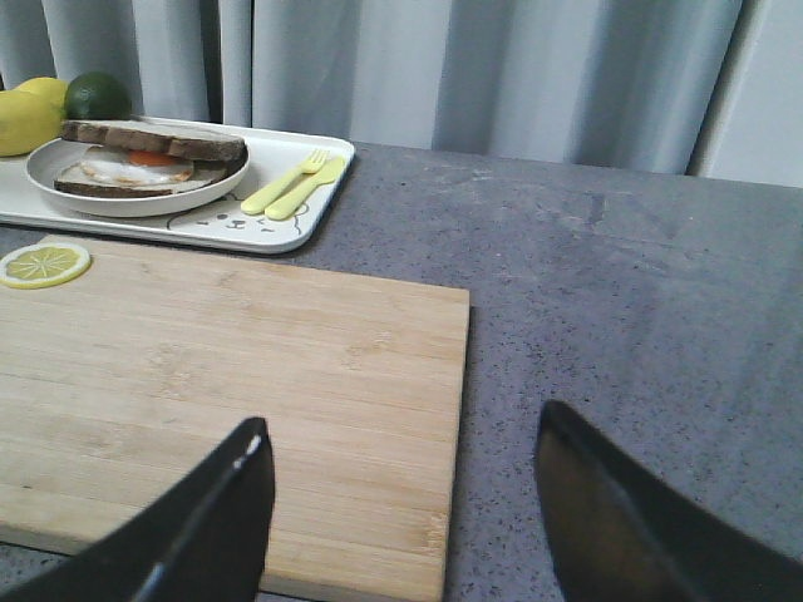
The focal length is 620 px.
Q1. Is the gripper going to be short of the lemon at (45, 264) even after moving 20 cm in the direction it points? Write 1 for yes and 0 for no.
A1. 1

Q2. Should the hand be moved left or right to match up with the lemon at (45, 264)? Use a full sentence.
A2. Relative to the end effector, the lemon at (45, 264) falls on the left.

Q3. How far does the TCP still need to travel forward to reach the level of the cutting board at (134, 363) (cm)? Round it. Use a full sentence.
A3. Measured along the approach axis, the fingertips are short of the cutting board at (134, 363) by 22 cm.

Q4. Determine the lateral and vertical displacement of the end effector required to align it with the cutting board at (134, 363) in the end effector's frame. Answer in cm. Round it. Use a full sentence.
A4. In gripper coordinates, pointing the fingers straight at the cutting board at (134, 363) calls for a shift of 16 cm to the left and 10 cm down.

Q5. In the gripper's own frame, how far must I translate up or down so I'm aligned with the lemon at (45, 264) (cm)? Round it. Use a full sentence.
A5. For the arm to point straight at the lemon at (45, 264), its up/down shift in gripper coordinates is 7 cm down.

